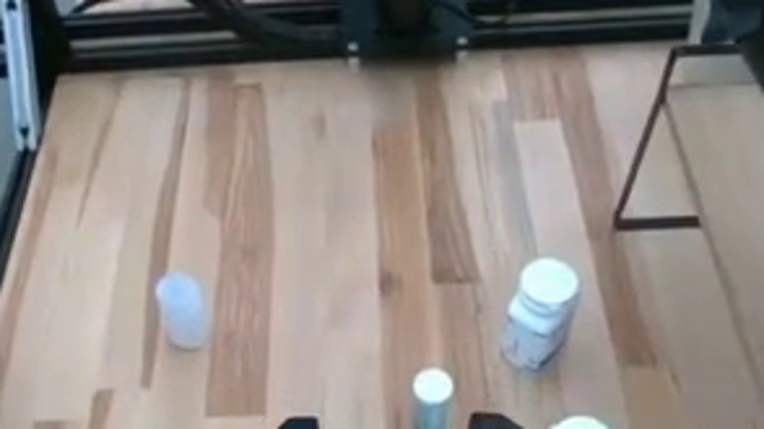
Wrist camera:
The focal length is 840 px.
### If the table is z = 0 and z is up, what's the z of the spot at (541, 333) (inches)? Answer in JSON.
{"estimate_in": 2.1}

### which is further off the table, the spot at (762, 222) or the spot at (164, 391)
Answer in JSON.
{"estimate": "spot at (762, 222)"}

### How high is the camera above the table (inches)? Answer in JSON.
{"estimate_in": 21.9}

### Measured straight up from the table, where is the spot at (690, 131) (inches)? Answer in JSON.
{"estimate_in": 5.9}

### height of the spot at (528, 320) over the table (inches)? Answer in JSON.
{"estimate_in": 2.4}

